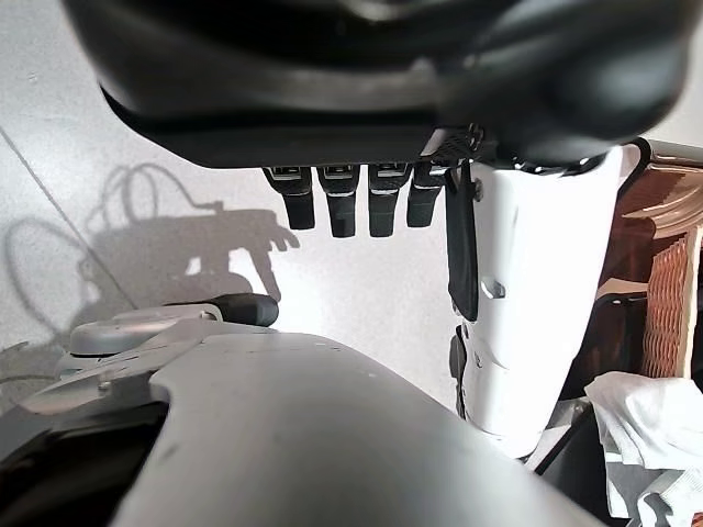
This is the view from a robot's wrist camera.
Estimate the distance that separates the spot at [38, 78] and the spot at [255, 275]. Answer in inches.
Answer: Straight line: 16.6 in.
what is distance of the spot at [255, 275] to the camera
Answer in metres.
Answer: The camera is 0.576 m from the spot at [255, 275].
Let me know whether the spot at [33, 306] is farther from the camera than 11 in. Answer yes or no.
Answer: yes
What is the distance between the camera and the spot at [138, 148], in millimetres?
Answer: 542 mm or so.
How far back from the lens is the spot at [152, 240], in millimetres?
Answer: About 542 mm.
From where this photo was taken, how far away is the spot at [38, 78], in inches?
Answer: Maybe 20.4 in.
